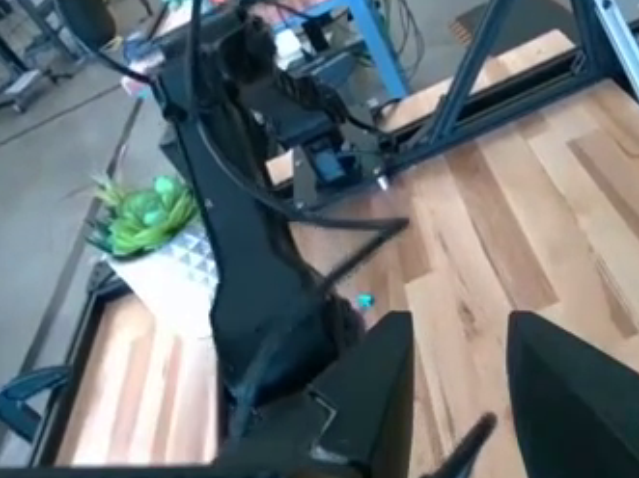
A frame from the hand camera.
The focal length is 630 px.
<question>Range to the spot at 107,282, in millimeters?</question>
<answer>Around 906 mm.</answer>
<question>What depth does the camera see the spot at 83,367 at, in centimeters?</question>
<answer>Maybe 81.1 cm.</answer>
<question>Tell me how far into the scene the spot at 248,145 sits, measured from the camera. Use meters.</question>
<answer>Roughly 0.385 m.</answer>
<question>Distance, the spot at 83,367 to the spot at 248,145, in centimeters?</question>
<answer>Best guess: 53.4 cm.</answer>
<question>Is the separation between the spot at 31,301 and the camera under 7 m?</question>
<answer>yes</answer>
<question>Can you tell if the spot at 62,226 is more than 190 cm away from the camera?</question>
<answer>yes</answer>
